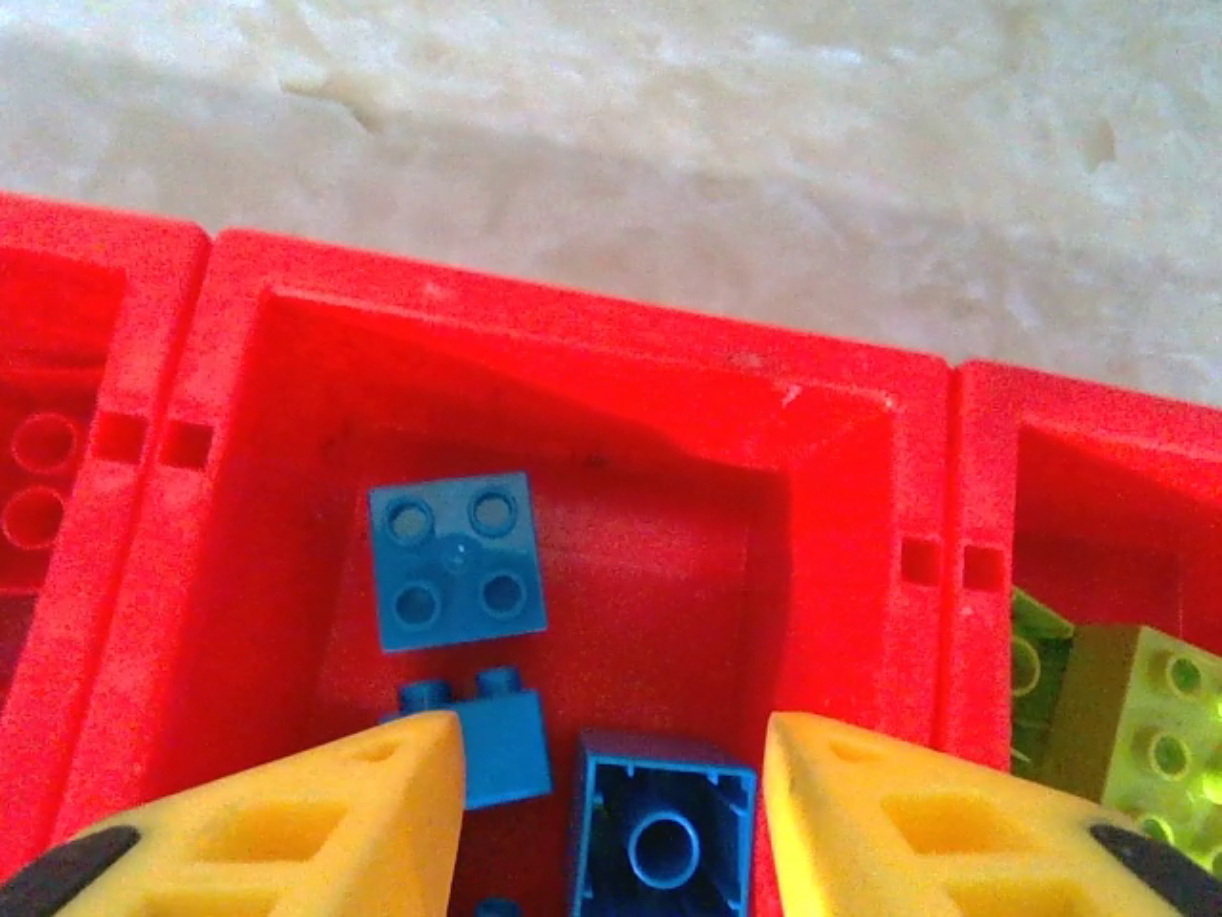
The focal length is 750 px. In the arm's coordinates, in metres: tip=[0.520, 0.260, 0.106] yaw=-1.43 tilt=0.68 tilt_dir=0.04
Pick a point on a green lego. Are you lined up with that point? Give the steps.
Green lego: pixel (1135, 740)
Spot straight below the gripper: (582, 696)
Gap right in the image ≈ 0.108 m
Gap up in the image ≈ -0.006 m
Image right, in the arm's axes = (cos(yaw), sin(yaw)) = (cos(-1.43), sin(-1.43)) = (0.140, -0.990)
Image up, in the arm's axes = (-sin(yaw), cos(yaw)) = (0.990, 0.140)
Move = gap right × image right + gap up × image up = 0.108 × (0.140, -0.990) + (-0.006) × (0.990, 0.140) = (0.009, -0.108) m
Target = tip + move = (0.520, 0.260) + (0.009, -0.108) = (0.529, 0.152) m
Distance to move = √(0.009² + (-0.108)²) = 0.108 m
Lined up (within 0.02 m)? 0.108 ≥ 0.02, so no
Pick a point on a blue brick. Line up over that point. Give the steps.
Blue brick: pixel (503, 717)
Spot straight below the gripper: (582, 696)
Gap right in the image ≈ -0.017 m
Gap up in the image ≈ -0.002 m
Image right, in the arm's axes = (cos(yaw), sin(yaw)) = (cos(-1.43), sin(-1.43)) = (0.140, -0.990)
Image up, in the arm's axes = (-sin(yaw), cos(yaw)) = (0.990, 0.140)
Move = gap right × image right + gap up × image up = -0.017 × (0.140, -0.990) + (-0.002) × (0.990, 0.140) = (-0.004, 0.017) m
Target = tip + move = (0.520, 0.260) + (-0.004, 0.017) = (0.516, 0.277) m
Distance to move = √((-0.004)² + 0.017²) = 0.017 m
Lined up before the move (within 0.02 m)? 0.017 < 0.02, so yes
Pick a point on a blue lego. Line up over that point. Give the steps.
Blue lego: pixel (455, 554)
Spot straight below the gripper: (582, 696)
Gap right in the image ≈ -0.027 m
Gap up in the image ≈ 0.029 m
Image right, in the arm's axes = (cos(yaw), sin(yaw)) = (cos(-1.43), sin(-1.43)) = (0.140, -0.990)
Image up, in the arm's axes = (-sin(yaw), cos(yaw)) = (0.990, 0.140)
Move = gap right × image right + gap up × image up = -0.027 × (0.140, -0.990) + 0.029 × (0.990, 0.140) = (0.025, 0.031) m
Target = tip + move = (0.520, 0.260) + (0.025, 0.031) = (0.545, 0.291) m
Distance to move = √(0.025² + 0.031²) = 0.040 m
Lined up before the move (within 0.02 m)? 0.040 ≥ 0.02, so no
